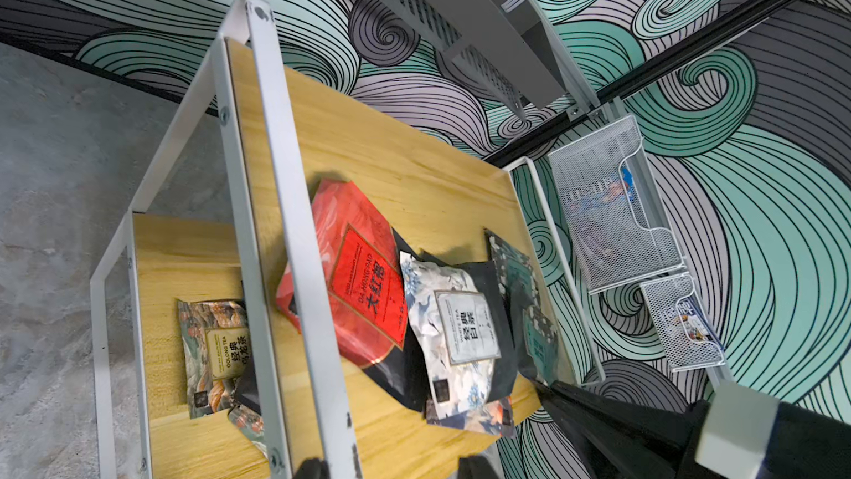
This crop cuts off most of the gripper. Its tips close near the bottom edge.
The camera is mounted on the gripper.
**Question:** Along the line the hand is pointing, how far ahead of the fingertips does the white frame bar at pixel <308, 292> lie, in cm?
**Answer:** I'd say 4 cm.

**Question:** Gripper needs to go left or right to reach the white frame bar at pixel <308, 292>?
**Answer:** Left, I think.

